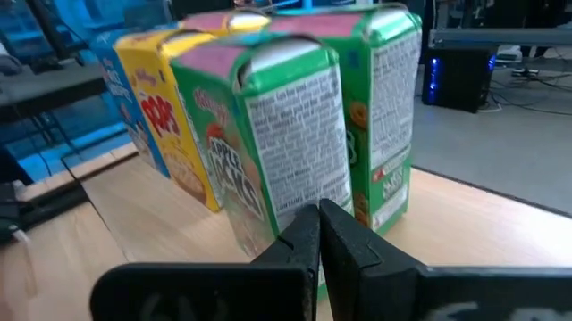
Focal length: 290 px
| the spot at [61, 146] camera depth | 2827 millimeters |
| the spot at [161, 132] distance from lens | 220 millimeters |
| the spot at [357, 168] depth value | 140 millimeters |
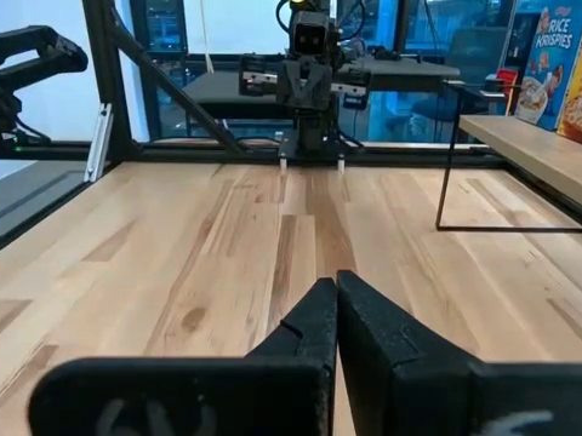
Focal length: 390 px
| the spot at [320, 30] camera depth | 523 millimeters |
| the spot at [370, 183] distance from lens | 659 millimeters |
| the spot at [133, 130] depth value | 757 millimeters |
